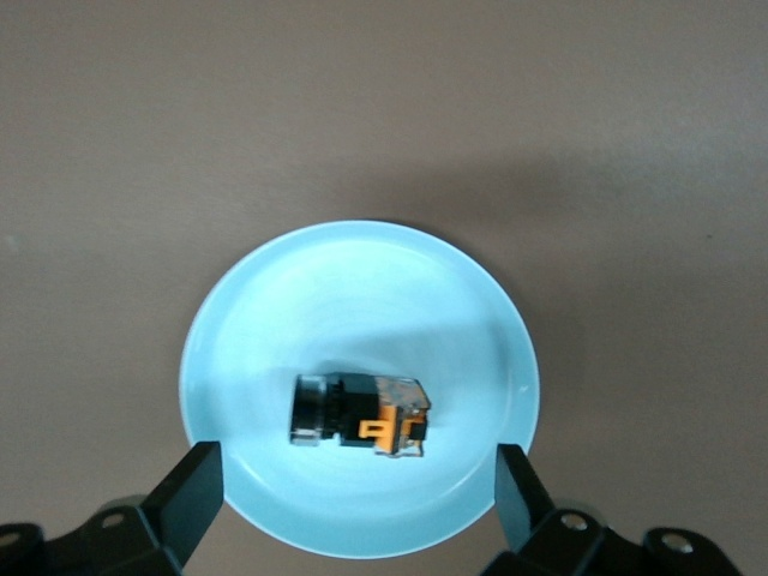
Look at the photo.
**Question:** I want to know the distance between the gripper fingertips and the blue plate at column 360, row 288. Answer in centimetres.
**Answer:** 10.2 cm

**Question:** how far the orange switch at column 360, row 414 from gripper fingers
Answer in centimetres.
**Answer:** 5.7 cm

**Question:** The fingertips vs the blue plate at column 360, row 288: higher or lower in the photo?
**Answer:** lower

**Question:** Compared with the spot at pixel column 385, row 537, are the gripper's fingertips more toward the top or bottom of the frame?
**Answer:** top

